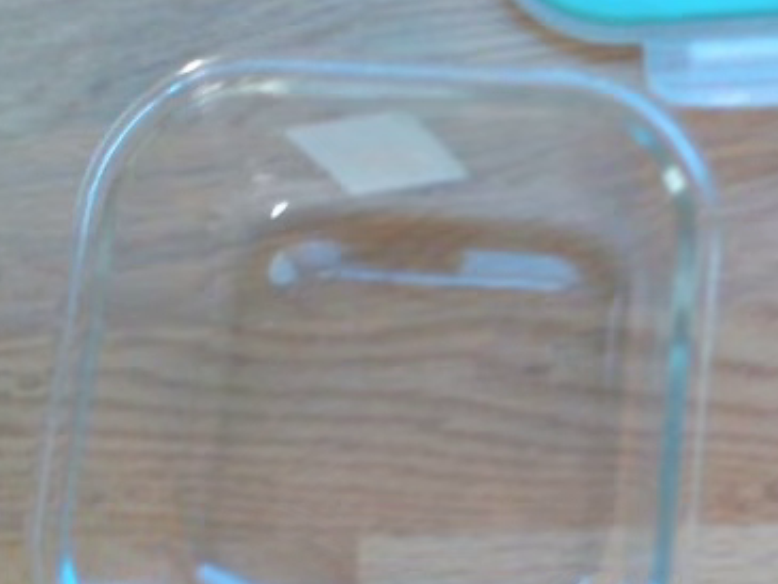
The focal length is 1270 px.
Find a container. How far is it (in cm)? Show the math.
Position in the image: (376, 433)
Edge pixels: (55, 368), (702, 430)
Size in pixels = √((702 - 55)² + (430 - 368)²) = 650 px
True size ≈ 15.5 cm
Depth = focal length · true size / size in pixels = 1270 · 15.5 / 650 = 30.3 cm
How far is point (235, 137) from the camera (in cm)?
31.4
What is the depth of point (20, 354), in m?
0.310
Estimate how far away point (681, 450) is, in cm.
29.3
